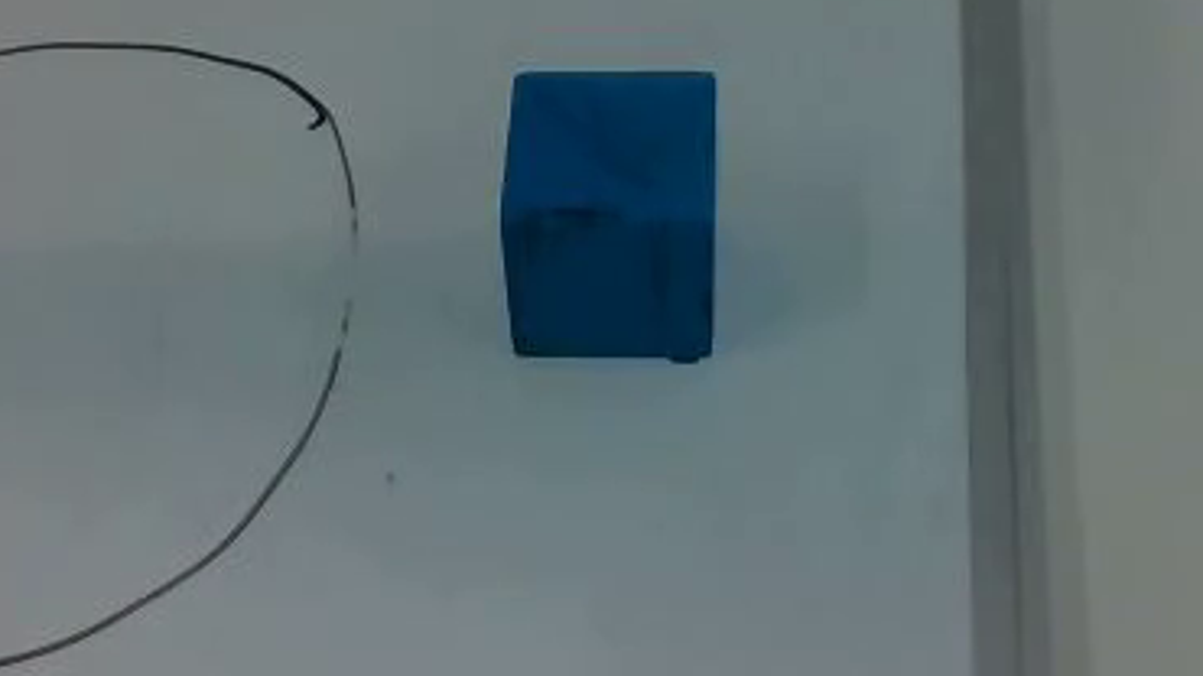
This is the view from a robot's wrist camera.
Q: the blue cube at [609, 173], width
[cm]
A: 4.8
